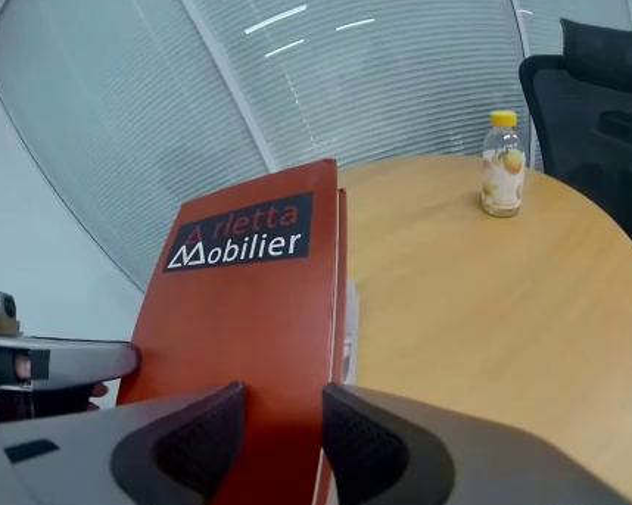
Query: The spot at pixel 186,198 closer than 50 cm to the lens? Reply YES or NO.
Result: NO.
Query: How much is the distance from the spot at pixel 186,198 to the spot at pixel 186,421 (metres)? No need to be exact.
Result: Estimated: 0.97 m.
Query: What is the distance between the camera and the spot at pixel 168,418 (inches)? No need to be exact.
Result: About 2 in.
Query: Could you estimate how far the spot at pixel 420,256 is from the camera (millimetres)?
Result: I'd estimate 335 mm.
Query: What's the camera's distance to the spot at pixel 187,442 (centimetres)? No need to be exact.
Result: 5 cm, roughly.
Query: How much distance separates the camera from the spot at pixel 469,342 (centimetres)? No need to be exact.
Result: Roughly 21 cm.
